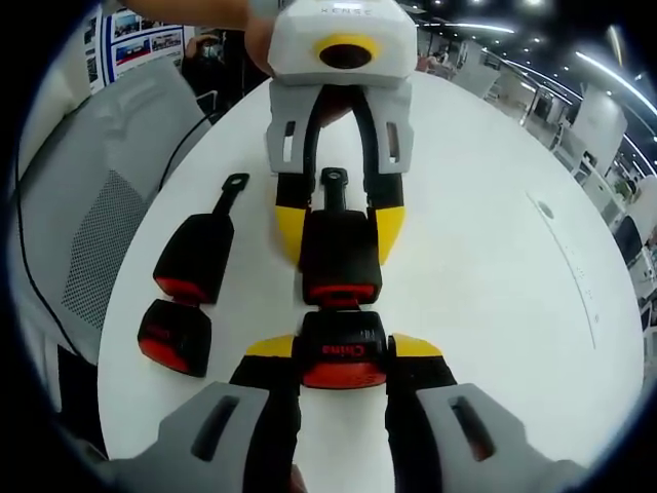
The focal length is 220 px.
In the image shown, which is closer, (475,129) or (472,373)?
(472,373)

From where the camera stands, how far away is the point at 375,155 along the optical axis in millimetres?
133

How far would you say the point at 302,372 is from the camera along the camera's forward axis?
0.101 meters

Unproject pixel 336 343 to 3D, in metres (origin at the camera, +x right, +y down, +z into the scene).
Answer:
(0.001, 0.053, 0.110)

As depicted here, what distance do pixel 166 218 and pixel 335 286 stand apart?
206 millimetres

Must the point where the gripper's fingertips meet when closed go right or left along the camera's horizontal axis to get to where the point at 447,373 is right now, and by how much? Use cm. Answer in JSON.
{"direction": "right", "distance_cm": 4.1}

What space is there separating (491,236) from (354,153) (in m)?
0.207

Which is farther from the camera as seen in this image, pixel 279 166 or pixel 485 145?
pixel 485 145

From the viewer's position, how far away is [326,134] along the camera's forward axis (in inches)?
12.43

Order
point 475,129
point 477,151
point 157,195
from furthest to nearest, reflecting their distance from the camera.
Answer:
point 475,129 > point 477,151 > point 157,195

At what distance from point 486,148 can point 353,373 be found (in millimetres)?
517

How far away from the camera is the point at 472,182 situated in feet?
0.904

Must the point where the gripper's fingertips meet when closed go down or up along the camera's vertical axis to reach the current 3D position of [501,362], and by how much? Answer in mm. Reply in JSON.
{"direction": "down", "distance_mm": 36}

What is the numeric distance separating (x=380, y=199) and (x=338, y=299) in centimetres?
7.1

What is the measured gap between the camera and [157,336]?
0.300 ft

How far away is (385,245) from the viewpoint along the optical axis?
0.156m

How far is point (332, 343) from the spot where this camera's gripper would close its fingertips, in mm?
19

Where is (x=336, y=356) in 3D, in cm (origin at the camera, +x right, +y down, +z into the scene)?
(0.1, 5.8, 10.4)

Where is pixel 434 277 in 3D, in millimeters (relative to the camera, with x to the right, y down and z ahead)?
(85, 27, 171)

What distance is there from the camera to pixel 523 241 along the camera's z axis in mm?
211

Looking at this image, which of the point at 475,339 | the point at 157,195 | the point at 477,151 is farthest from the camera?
the point at 477,151

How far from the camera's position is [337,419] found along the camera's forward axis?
10.3cm

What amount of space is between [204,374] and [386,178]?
0.578 feet

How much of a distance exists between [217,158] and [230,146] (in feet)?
0.118

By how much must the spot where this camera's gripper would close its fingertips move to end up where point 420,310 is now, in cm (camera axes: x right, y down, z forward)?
(6.1, -1.2, 2.7)

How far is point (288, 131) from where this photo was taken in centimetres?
12.4

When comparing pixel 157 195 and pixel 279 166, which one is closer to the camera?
pixel 279 166
